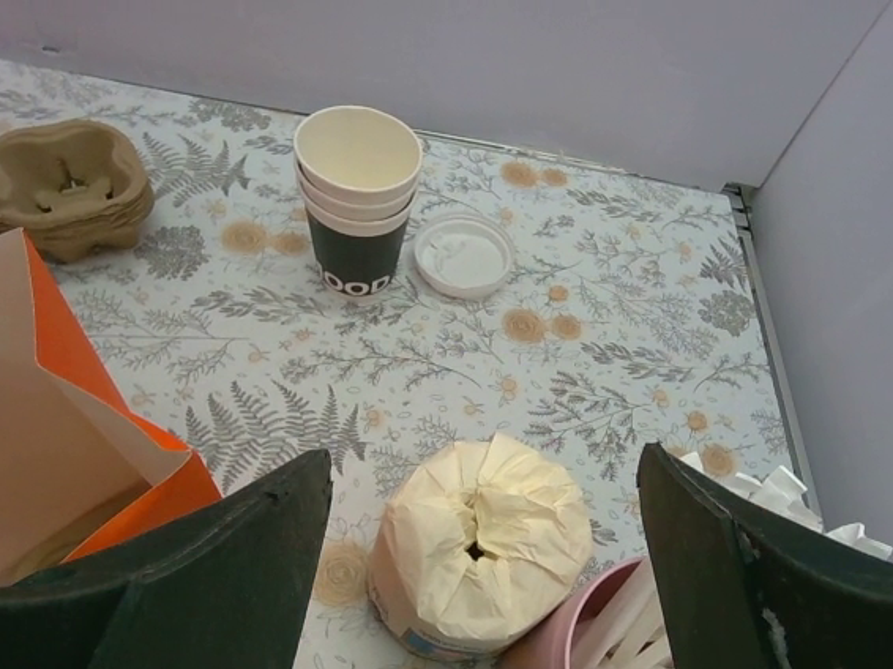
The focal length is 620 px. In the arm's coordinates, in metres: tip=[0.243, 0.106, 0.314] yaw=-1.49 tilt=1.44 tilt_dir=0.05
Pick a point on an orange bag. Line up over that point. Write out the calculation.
Orange bag: at (84, 474)
Spot straight below the gripper: (416, 632)
Offset right in the picture ≈ -0.176 m
Offset up in the picture ≈ 0.065 m
Picture right, in the arm's axes = (cos(yaw), sin(yaw)) = (cos(-1.49), sin(-1.49)) = (0.081, -0.997)
Picture up, in the arm's axes = (-sin(yaw), cos(yaw)) = (0.997, 0.081)
Move = offset right × picture right + offset up × picture up = -0.176 × (0.081, -0.997) + 0.065 × (0.997, 0.081) = (0.051, 0.181) m
Goal = tip + move = (0.243, 0.106) + (0.051, 0.181) = (0.294, 0.287) m
Length of the move = √(0.051² + 0.181²) = 0.188 m
Lined up to begin with (within 0.02 m)? 0.188 ≥ 0.02, so no
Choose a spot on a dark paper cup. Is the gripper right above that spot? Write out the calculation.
Dark paper cup: at (357, 253)
Spot straight below the gripper: (416, 632)
Offset right in the picture ≈ -0.062 m
Offset up in the picture ≈ 0.278 m
Picture right, in the arm's axes = (cos(yaw), sin(yaw)) = (cos(-1.49), sin(-1.49)) = (0.081, -0.997)
Picture up, in the arm's axes = (-sin(yaw), cos(yaw)) = (0.997, 0.081)
Move = offset right × picture right + offset up × picture up = -0.062 × (0.081, -0.997) + 0.278 × (0.997, 0.081) = (0.272, 0.084) m
Goal = tip + move = (0.243, 0.106) + (0.272, 0.084) = (0.515, 0.190) m
Length of the move = √(0.272² + 0.084²) = 0.285 m
Lined up (within 0.02 m)? 0.285 ≥ 0.02, so no
